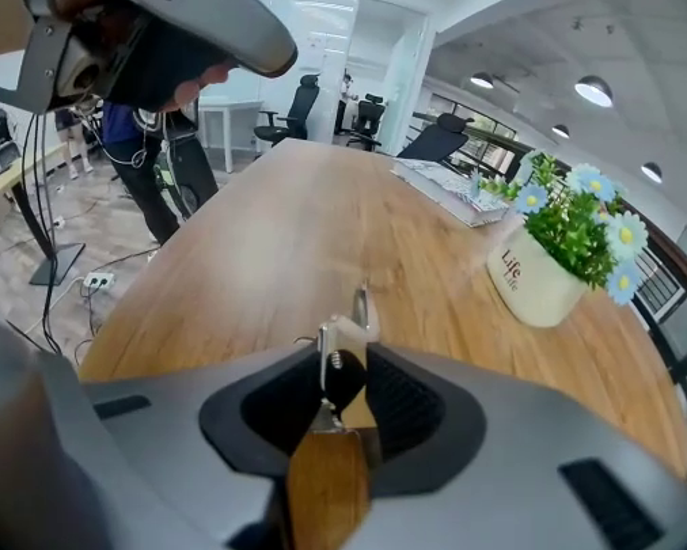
Of the table at pixel (300,222) and the point at (283,144), which one is farther from the camera? Answer in a sentence. Comparing the point at (283,144) with the table at pixel (300,222), the object at greater depth is the point at (283,144).
what depth is the white pot at pixel (532,284) at
(in millimetres) Roughly is fine. Answer in a sentence. The depth at the white pot at pixel (532,284) is 177 mm.
Compute the depth of the point at (465,101) in camera coordinates. (in millimetres) Roughly is fine. Answer in a sentence. The distance from the camera to the point at (465,101) is 3389 mm.
